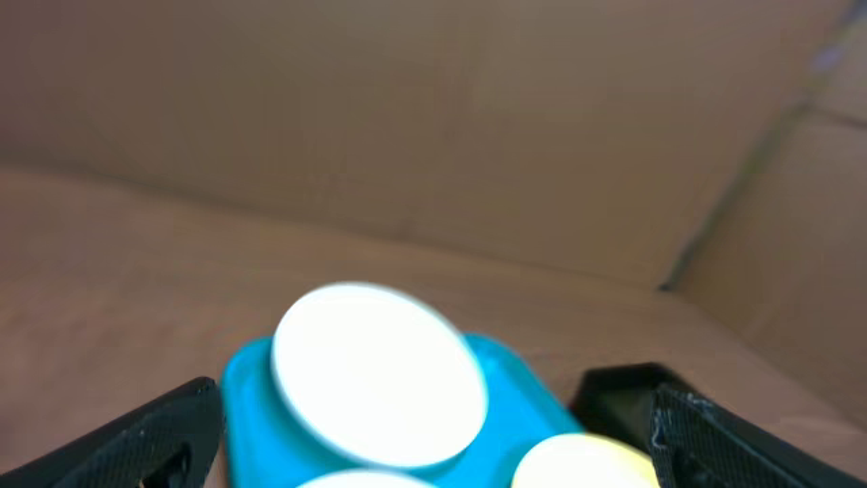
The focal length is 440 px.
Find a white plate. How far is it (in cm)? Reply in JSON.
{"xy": [381, 380], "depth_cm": 37.7}
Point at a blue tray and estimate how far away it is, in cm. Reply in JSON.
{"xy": [278, 458], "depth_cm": 28.7}
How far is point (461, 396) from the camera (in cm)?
38.4
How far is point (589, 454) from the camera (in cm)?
37.3
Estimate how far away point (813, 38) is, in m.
0.797
